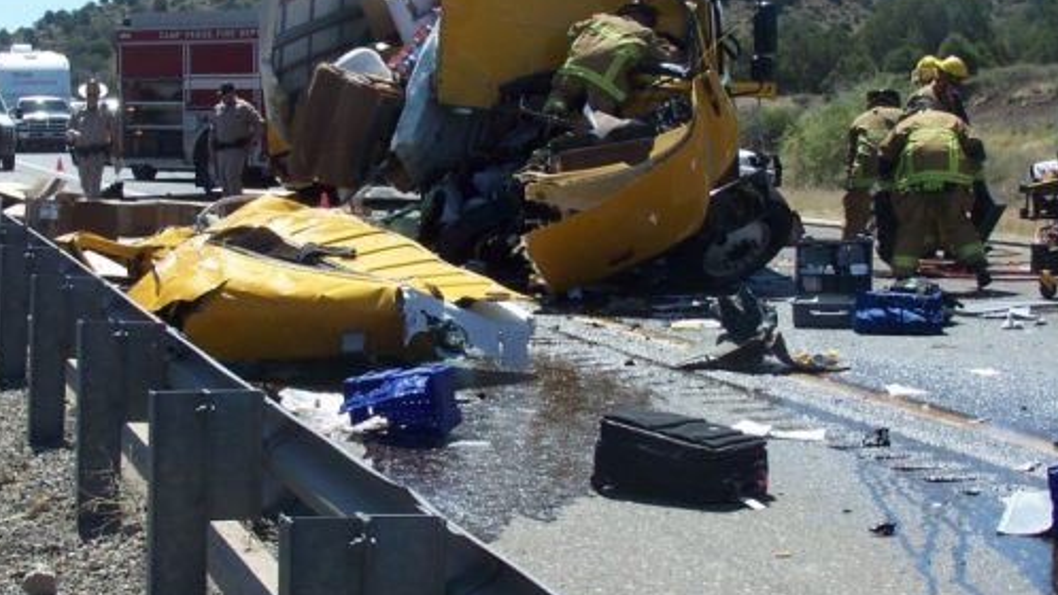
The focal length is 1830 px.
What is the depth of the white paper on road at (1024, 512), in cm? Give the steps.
Edges: (997, 523), (1053, 523)
Physical span ~ 18.7 cm
Span in pixels = 1053 - 997 = 56 px
Depth = focal length * physical span / span in pixels = 1830 * 18.7 / 56 = 611.1 cm
